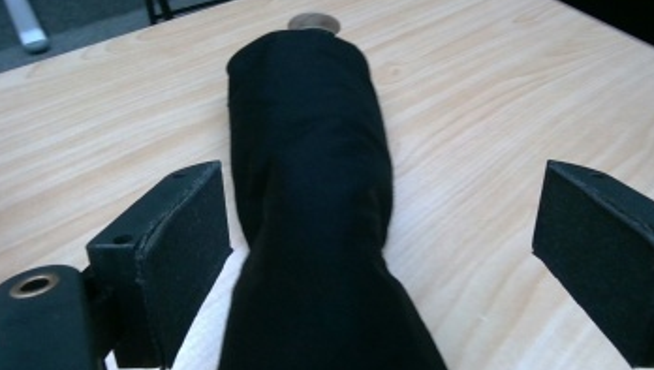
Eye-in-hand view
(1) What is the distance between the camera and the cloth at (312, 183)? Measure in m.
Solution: Looks like 0.18 m.
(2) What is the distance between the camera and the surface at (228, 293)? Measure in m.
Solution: Looks like 0.22 m.
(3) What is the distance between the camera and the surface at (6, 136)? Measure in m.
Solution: Looks like 0.29 m.
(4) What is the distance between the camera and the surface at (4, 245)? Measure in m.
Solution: Looks like 0.24 m.
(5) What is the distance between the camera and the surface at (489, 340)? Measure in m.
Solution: Looks like 0.21 m.
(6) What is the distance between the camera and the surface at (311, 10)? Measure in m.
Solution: Looks like 0.40 m.
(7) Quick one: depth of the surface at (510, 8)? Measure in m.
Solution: Depth: 0.42 m.
